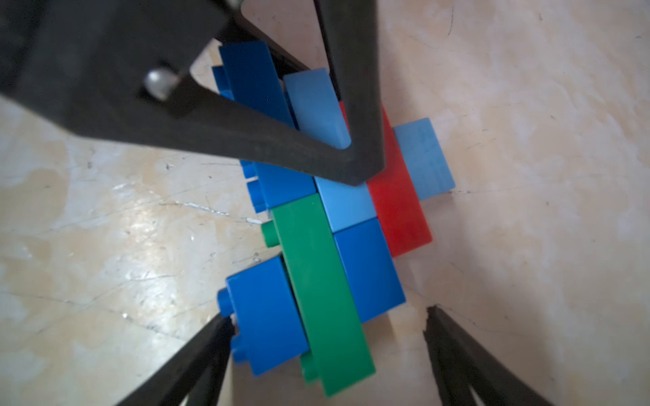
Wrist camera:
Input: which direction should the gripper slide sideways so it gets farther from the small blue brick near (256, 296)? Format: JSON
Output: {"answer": "right"}
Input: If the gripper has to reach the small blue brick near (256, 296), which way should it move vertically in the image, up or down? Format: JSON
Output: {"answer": "up"}
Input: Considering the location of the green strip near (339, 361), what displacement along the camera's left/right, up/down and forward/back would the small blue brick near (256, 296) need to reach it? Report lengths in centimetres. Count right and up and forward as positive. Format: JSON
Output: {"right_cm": 3, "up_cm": -2, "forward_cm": 0}
